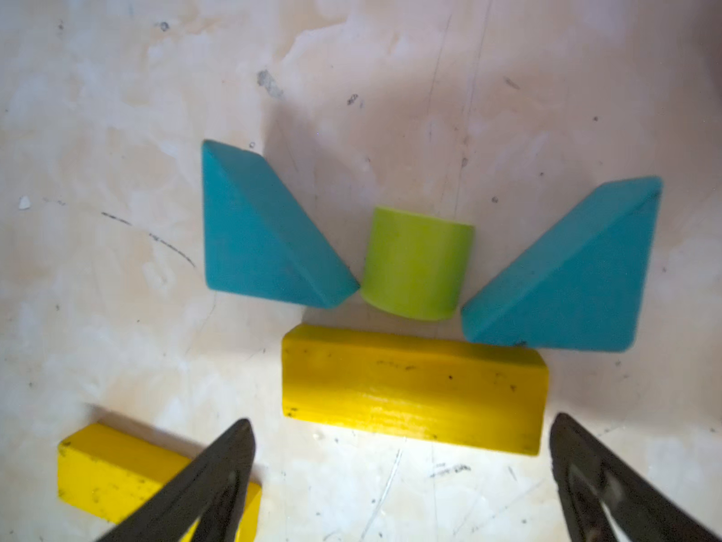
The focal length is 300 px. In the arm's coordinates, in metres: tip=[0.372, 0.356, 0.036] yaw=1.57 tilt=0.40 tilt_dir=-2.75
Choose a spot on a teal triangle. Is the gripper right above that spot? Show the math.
Teal triangle: at (269, 254)
Spot straight below the gripper: (402, 424)
Gap right in the image ≈ -0.036 m
Gap up in the image ≈ 0.054 m
Image right, in the arm's axes = (cos(yaw), sin(yaw)) = (cos(1.57), sin(1.57)) = (0.001, 1.000)
Image up, in the arm's axes = (-sin(yaw), cos(yaw)) = (-1.000, 0.001)
Move = gap right × image right + gap up × image up = -0.036 × (0.001, 1.000) + 0.054 × (-1.000, 0.001) = (-0.054, -0.036) m
Target = tip + move = (0.372, 0.356) + (-0.054, -0.036) = (0.318, 0.320) m
Distance to move = √((-0.054)² + (-0.036)²) = 0.065 m
Lined up (within 0.02 m)? 0.065 ≥ 0.02, so no
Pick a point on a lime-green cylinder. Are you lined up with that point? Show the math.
Lime-green cylinder: at (416, 258)
Spot straight below the gripper: (402, 424)
Gap right in the image ≈ 0.004 m
Gap up in the image ≈ 0.053 m
Image right, in the arm's axes = (cos(yaw), sin(yaw)) = (cos(1.57), sin(1.57)) = (0.001, 1.000)
Image up, in the arm's axes = (-sin(yaw), cos(yaw)) = (-1.000, 0.001)
Move = gap right × image right + gap up × image up = 0.004 × (0.001, 1.000) + 0.053 × (-1.000, 0.001) = (-0.053, 0.004) m
Target = tip + move = (0.372, 0.356) + (-0.053, 0.004) = (0.319, 0.360) m
Distance to move = √((-0.053)² + 0.004²) = 0.053 m
Lined up (within 0.02 m)? 0.053 ≥ 0.02, so no
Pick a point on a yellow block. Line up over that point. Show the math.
Yellow block: at (453, 392)
Spot straight below the gripper: (402, 424)
Gap right in the image ≈ 0.017 m
Gap up in the image ≈ 0.011 m
Image right, in the arm's axes = (cos(yaw), sin(yaw)) = (cos(1.57), sin(1.57)) = (0.001, 1.000)
Image up, in the arm's axes = (-sin(yaw), cos(yaw)) = (-1.000, 0.001)
Move = gap right × image right + gap up × image up = 0.017 × (0.001, 1.000) + 0.011 × (-1.000, 0.001) = (-0.011, 0.017) m
Target = tip + move = (0.372, 0.356) + (-0.011, 0.017) = (0.361, 0.373) m
Distance to move = √((-0.011)² + 0.017²) = 0.02025 m
Lined up already (within 0.02 m)? 0.02025 ≥ 0.02, so no
